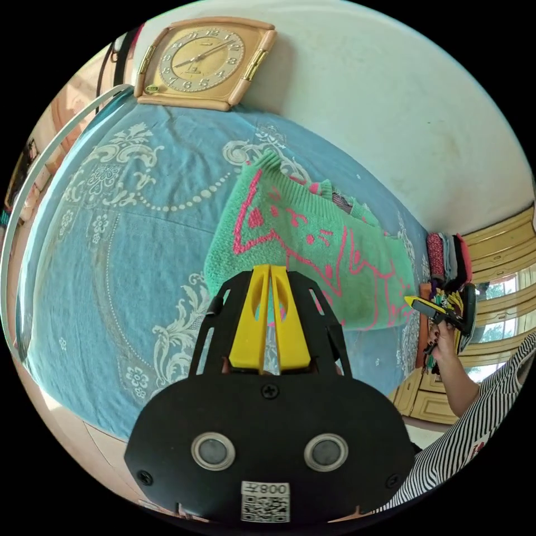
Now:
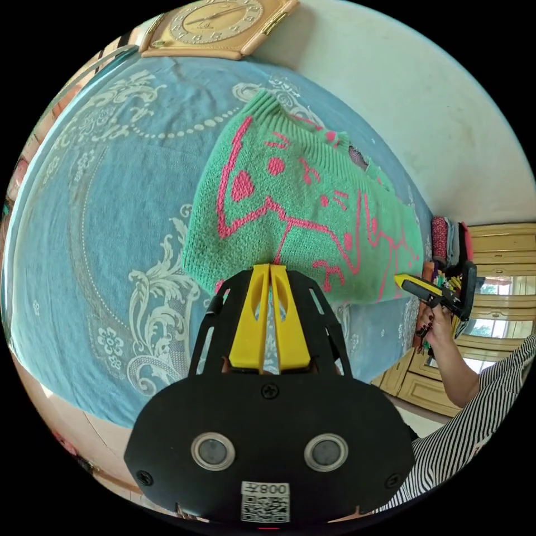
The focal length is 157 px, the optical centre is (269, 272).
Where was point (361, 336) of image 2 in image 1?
[353, 367]
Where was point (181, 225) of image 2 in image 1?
[190, 291]
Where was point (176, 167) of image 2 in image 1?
[182, 241]
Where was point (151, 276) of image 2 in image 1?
[170, 330]
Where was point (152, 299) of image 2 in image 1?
[172, 347]
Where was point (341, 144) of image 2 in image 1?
[325, 193]
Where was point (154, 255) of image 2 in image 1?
[171, 315]
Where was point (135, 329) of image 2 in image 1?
[158, 368]
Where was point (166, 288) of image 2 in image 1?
[182, 340]
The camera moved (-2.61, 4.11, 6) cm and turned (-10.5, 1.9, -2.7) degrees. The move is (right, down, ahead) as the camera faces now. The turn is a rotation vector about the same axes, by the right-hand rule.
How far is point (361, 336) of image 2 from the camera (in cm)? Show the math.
In image 1: (353, 367)
Lens distortion: too large to triangulate
Depth by eye ≈ 34.2 cm
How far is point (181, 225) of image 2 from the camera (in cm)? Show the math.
In image 1: (190, 291)
Lens distortion: too large to triangulate
Depth by eye ≈ 17.6 cm
